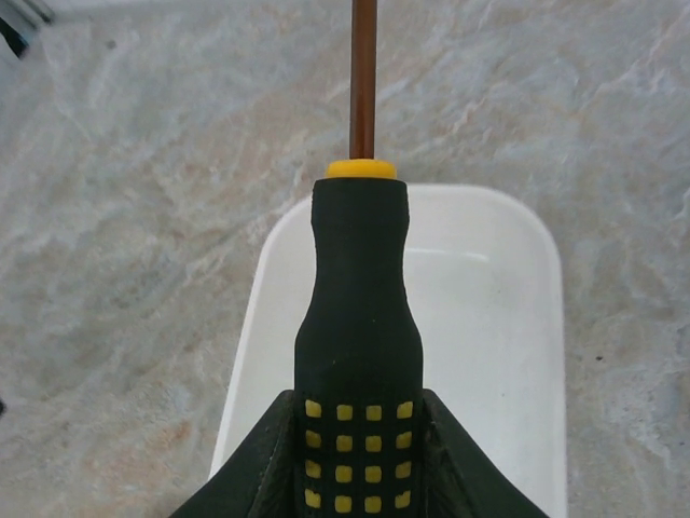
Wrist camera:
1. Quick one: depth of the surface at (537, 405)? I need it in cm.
23.2
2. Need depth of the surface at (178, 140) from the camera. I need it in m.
0.406
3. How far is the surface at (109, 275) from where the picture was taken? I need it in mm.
366
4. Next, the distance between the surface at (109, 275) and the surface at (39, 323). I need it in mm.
76
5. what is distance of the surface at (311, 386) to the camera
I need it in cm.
7.2
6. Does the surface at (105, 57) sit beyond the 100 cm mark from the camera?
no
